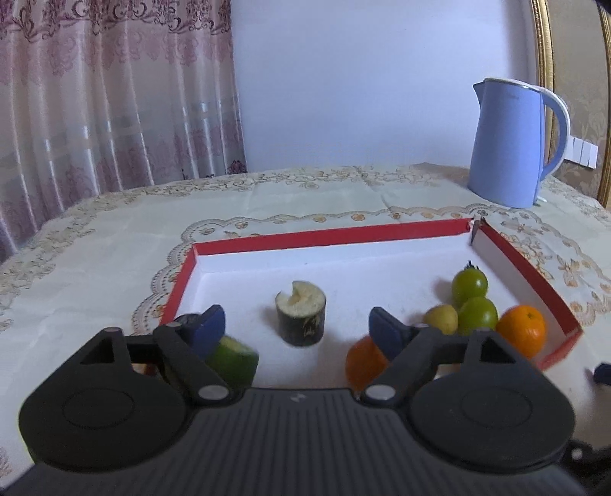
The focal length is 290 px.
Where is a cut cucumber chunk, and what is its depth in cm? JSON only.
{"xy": [301, 319], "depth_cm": 17.8}
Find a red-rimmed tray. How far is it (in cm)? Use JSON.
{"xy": [328, 237], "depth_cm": 27.6}
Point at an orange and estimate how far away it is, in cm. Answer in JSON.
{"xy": [363, 364], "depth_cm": 14.5}
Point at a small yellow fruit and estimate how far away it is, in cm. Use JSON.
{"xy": [441, 319], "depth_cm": 17.6}
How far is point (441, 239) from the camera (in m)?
0.285
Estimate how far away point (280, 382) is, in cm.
16.9
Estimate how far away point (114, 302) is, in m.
0.242
